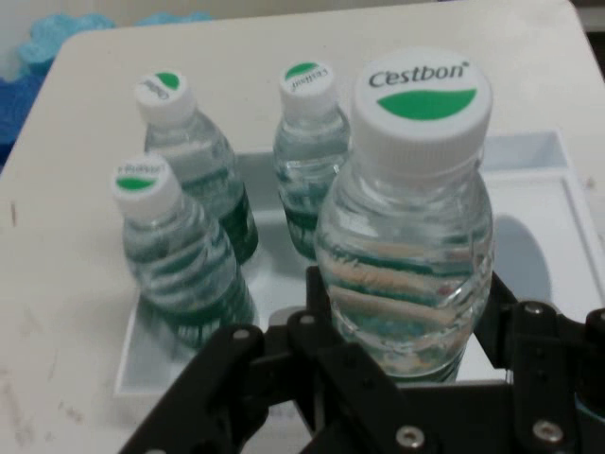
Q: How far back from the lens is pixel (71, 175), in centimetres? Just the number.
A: 56.6
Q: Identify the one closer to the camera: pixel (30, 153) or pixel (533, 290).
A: pixel (533, 290)
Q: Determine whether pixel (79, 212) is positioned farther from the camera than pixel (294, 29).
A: No.
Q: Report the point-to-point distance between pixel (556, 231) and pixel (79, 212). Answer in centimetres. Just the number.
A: 40.6
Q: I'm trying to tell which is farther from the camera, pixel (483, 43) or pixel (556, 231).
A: pixel (483, 43)
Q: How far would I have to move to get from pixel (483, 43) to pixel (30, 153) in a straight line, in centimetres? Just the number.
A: 48.5
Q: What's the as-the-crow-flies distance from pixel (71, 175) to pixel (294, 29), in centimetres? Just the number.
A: 29.7
